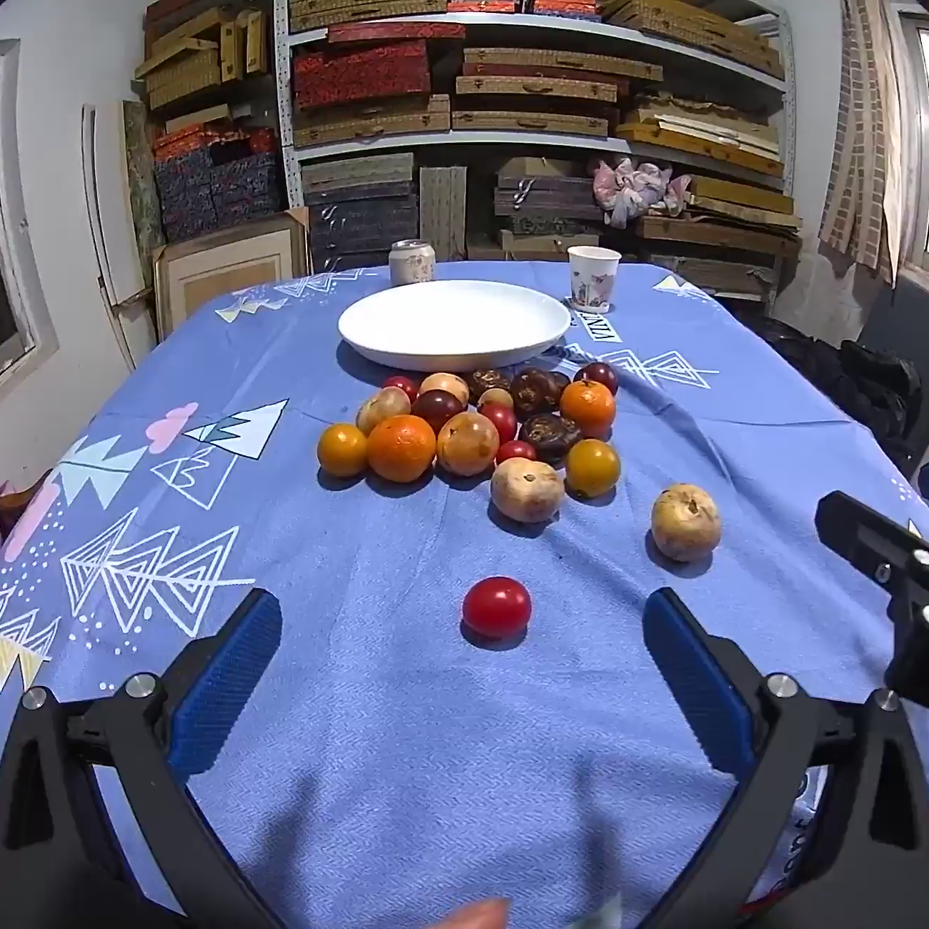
When the wrist drifts left in the image from above the pale round fruit at pixel (683, 517), is it going away from or toward the red tomato at pixel (497, 607)?
Answer:
toward
To slide the pale round fruit at pixel (683, 517) until it touches the red tomato at pixel (497, 607), which way, right or left, must the pale round fruit at pixel (683, 517) be pushed as seen in the image?
Answer:
left
